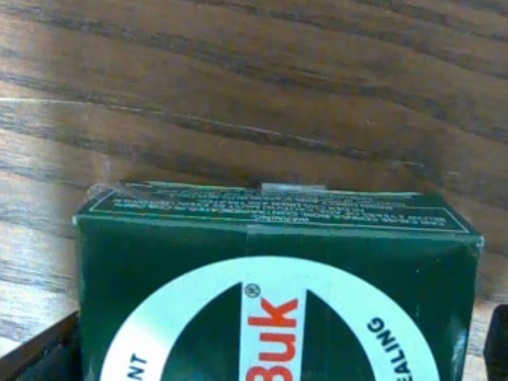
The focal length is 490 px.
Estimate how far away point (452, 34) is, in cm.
9.0
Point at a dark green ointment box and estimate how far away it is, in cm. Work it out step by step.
Position in the image: (275, 297)
Edges: (80, 306), (470, 306)
Apparent size = 470 - 80 = 390 px
Physical size ≈ 5.9 cm
Distance from the camera = focal length * physical size / apparent size = 490 * 5.9 / 390 = 7.4 cm
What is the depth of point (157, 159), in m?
0.096
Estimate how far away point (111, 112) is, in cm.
9.3
